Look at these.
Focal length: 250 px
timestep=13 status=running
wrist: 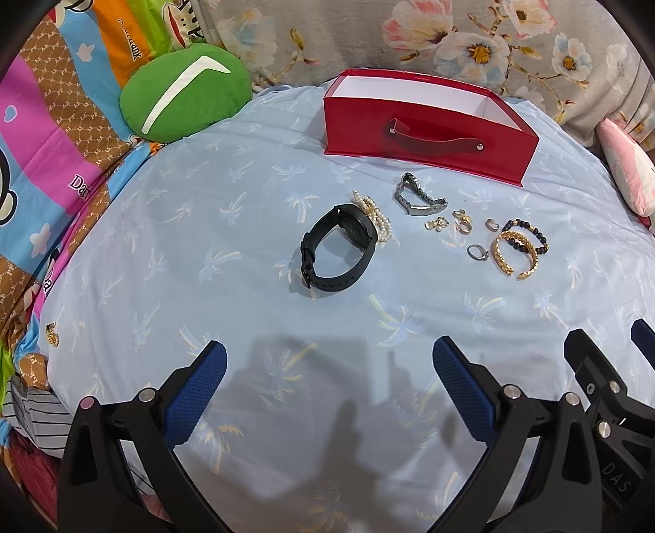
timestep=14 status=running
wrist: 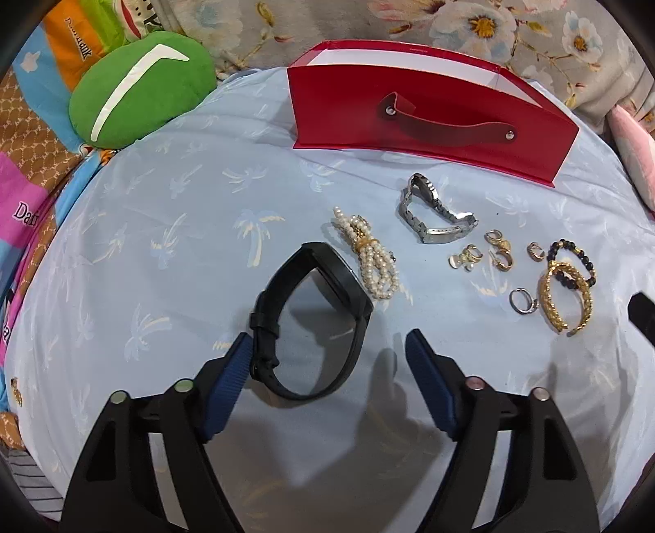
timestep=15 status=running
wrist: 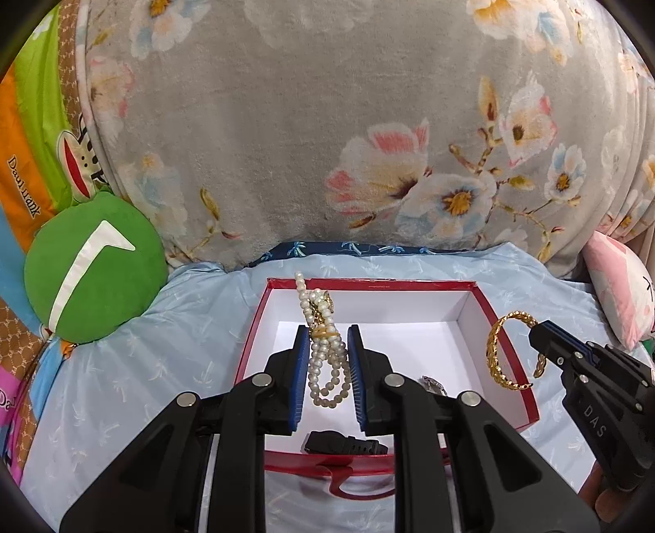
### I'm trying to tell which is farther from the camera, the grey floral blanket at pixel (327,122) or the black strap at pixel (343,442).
the grey floral blanket

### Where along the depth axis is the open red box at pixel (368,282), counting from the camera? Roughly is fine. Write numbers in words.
thirty-six centimetres

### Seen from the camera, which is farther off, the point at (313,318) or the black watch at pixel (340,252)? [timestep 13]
the black watch at pixel (340,252)

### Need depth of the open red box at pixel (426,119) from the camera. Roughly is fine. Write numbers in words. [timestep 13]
twenty-eight centimetres

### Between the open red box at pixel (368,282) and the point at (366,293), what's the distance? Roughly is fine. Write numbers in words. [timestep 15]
two centimetres

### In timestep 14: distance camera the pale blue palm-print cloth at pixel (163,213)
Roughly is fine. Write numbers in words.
twenty-one centimetres

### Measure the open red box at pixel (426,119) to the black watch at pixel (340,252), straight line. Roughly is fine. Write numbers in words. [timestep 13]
twenty-two centimetres

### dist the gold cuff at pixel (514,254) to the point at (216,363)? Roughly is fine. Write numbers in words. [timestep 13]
thirty centimetres

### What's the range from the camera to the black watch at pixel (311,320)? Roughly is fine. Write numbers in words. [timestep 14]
fifteen centimetres

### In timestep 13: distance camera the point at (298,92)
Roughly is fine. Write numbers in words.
fifty-two centimetres

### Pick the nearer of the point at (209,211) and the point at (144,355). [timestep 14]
the point at (144,355)

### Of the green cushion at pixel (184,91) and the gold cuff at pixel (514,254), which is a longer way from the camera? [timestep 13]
the green cushion

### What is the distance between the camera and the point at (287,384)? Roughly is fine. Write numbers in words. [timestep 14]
thirteen centimetres

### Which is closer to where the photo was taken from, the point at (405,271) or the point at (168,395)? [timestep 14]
the point at (168,395)

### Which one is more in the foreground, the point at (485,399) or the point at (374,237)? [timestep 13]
the point at (485,399)

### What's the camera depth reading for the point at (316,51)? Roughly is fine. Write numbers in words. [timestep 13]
forty-eight centimetres

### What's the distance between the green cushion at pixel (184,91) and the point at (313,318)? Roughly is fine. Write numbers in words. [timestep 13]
sixty-two centimetres

